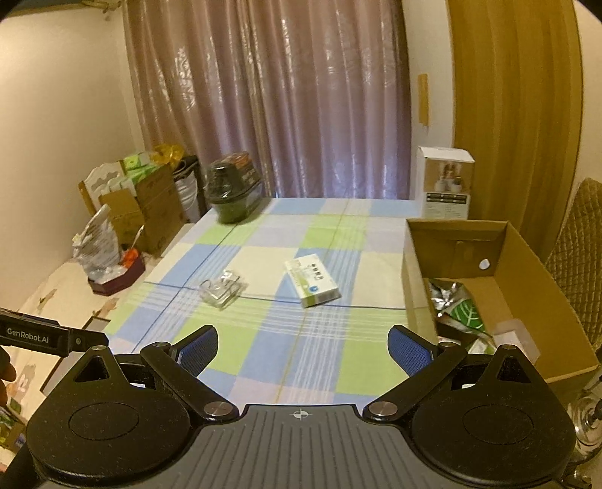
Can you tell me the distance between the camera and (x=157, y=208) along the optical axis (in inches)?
51.89

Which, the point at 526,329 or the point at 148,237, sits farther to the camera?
the point at 148,237

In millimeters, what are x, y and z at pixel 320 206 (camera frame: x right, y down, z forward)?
(60, -158, 818)

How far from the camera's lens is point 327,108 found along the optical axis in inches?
56.26

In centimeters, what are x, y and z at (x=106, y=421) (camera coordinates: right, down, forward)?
(-4.2, 3.5, 4.3)

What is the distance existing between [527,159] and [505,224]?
45.2cm

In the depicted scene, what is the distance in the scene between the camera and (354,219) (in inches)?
28.83

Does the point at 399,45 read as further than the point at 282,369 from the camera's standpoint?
Yes

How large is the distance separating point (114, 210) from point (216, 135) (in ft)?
2.65

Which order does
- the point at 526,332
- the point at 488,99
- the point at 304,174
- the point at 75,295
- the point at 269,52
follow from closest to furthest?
the point at 526,332 → the point at 488,99 → the point at 75,295 → the point at 269,52 → the point at 304,174

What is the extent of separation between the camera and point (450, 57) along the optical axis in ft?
1.76

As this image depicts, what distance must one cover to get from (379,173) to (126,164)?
149.2 centimetres

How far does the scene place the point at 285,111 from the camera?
1.47 m

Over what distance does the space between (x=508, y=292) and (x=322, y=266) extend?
36.8cm

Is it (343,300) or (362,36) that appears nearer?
(343,300)

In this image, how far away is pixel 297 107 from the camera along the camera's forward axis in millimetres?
1443

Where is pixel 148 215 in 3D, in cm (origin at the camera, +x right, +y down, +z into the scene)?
(-74.1, -22.0, 122.9)

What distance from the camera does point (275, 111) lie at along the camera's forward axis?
57.79 inches

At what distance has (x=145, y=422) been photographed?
0.153ft

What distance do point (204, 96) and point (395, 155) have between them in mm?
1220

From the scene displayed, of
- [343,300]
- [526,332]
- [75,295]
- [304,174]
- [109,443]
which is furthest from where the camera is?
[304,174]

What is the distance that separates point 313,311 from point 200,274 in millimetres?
285

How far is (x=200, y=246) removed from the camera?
0.70 meters
